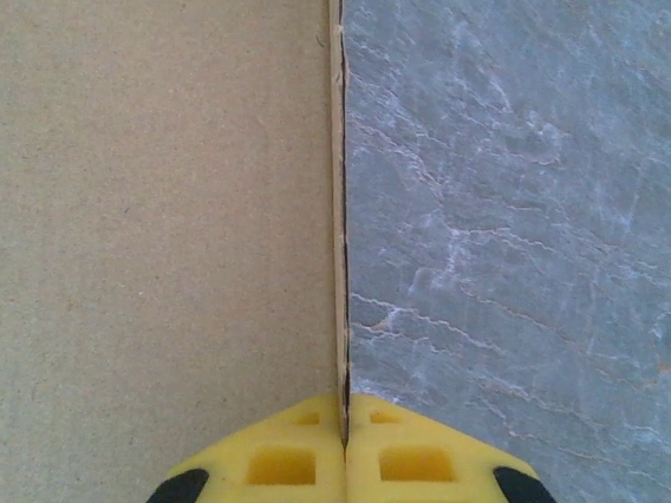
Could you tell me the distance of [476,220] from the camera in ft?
0.644

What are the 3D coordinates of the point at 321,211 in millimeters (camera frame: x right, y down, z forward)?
(-4, -13, 152)

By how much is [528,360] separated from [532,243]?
5.3cm

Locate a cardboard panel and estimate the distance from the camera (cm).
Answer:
[142,200], 12.6 cm

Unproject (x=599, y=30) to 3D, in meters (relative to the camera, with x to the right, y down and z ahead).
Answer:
(0.151, -0.127, 0.256)

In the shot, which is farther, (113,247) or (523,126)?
(523,126)

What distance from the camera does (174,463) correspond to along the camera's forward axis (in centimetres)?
11.9

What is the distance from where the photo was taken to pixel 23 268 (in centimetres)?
11.4

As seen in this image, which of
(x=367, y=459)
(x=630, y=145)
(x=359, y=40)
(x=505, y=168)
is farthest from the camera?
(x=630, y=145)

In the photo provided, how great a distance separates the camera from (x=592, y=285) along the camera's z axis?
0.737 ft

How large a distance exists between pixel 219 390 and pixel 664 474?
238mm

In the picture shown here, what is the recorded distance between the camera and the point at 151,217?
0.126 m

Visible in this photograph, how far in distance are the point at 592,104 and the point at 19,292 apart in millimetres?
268

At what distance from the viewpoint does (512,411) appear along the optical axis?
7.57 inches

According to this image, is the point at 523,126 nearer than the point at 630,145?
Yes

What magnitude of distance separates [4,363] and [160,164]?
6.1 centimetres

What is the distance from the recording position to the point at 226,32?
14.0cm

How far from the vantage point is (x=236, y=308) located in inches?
5.22
